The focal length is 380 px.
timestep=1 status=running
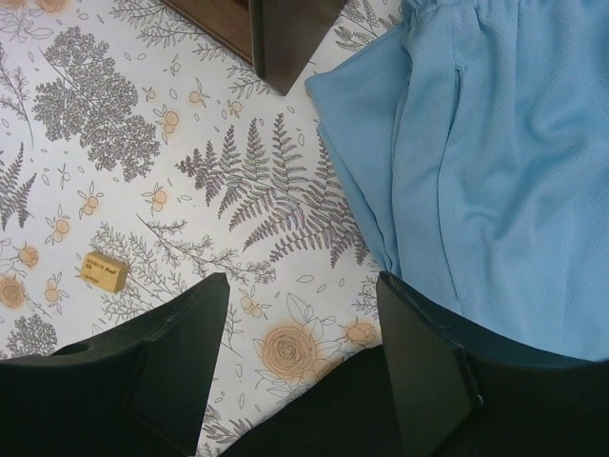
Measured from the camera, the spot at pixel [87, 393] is fifty-five millimetres away.
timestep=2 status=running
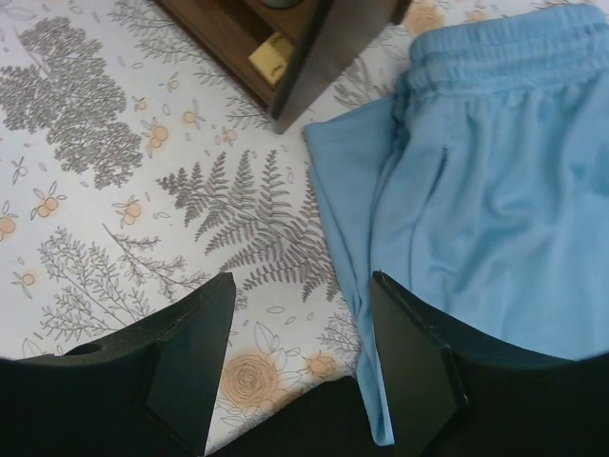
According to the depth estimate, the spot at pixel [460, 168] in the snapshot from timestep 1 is two hundred nineteen millimetres from the camera.
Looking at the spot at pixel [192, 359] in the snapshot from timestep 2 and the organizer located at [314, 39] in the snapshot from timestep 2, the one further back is the organizer located at [314, 39] in the snapshot from timestep 2.
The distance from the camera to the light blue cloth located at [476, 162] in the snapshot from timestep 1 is two hundred fourteen millimetres.
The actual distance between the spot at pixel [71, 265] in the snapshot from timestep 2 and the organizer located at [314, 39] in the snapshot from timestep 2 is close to two hundred thirty-three millimetres.
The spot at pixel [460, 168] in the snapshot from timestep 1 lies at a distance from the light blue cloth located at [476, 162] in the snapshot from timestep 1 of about nine millimetres.
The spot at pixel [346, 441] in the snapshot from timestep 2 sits two hundred sixty-six millimetres from the camera.
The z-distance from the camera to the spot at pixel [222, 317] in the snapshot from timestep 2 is one hundred twenty-six millimetres.
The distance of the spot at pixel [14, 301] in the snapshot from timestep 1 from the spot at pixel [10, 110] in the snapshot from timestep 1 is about one hundred sixty-three millimetres.
